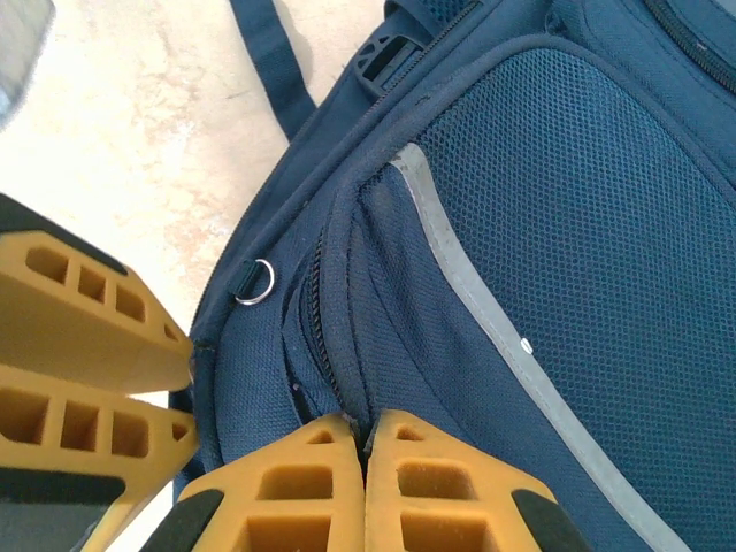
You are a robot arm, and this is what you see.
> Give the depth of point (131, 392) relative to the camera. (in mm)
~143 mm
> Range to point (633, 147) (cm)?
~15.0 cm
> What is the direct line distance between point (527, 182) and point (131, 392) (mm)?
~140 mm
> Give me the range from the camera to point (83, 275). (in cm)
~12.2 cm
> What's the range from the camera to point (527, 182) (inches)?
~5.4 in
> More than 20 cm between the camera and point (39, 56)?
yes
